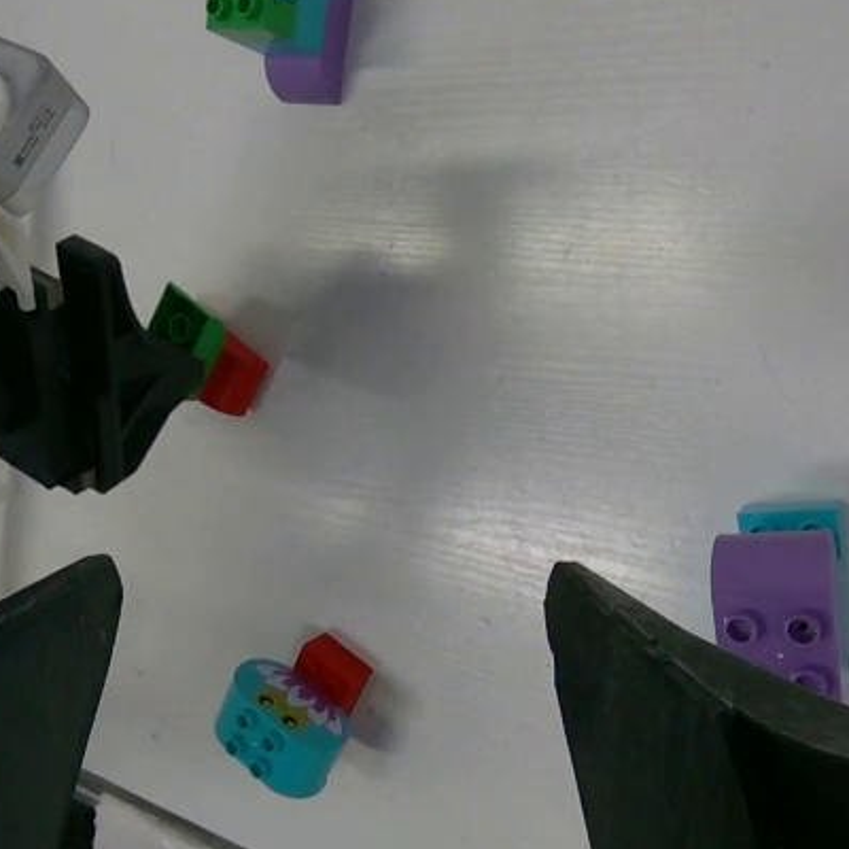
Operator: What depth would a depth sensor at the camera report for the purple brick at pixel (773, 580)?
Robot: 23.7 centimetres
Operator: fingertips—the small green plastic brick at pixel (253, 3) distance?
Robot: 26.6 centimetres
Operator: State whether the purple brick at pixel (773, 580) appears left or right of the gripper.
Robot: Right
